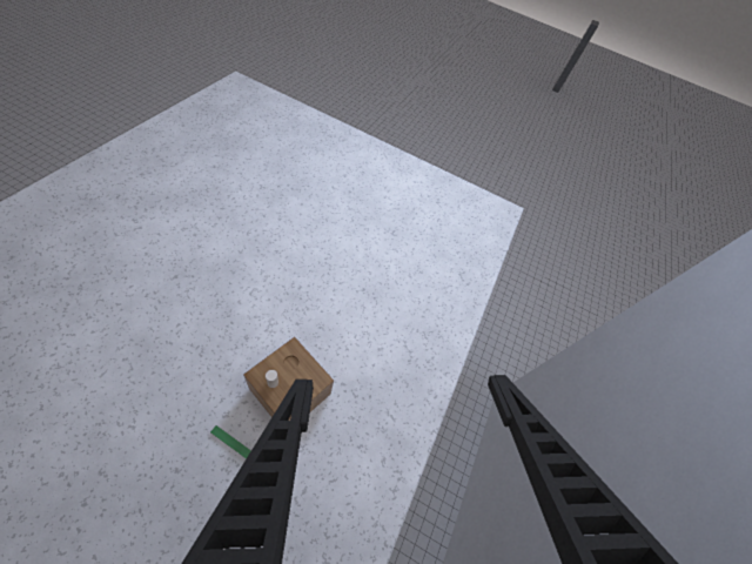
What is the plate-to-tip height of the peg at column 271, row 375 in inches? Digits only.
1
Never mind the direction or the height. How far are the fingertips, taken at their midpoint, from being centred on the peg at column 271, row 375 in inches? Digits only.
5
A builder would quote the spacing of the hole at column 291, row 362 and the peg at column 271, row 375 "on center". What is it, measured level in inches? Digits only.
1
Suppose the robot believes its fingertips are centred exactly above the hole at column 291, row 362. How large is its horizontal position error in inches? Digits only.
5
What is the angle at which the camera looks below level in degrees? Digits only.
55
